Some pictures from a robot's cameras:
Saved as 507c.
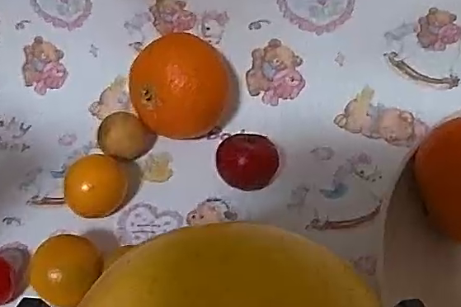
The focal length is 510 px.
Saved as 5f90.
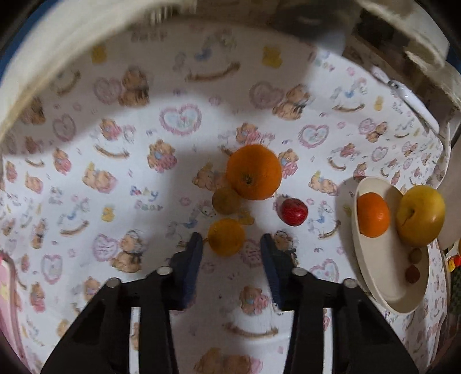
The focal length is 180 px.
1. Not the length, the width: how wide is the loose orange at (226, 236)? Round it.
0.03 m
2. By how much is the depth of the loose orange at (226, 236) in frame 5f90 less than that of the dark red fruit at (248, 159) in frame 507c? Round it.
0.09 m
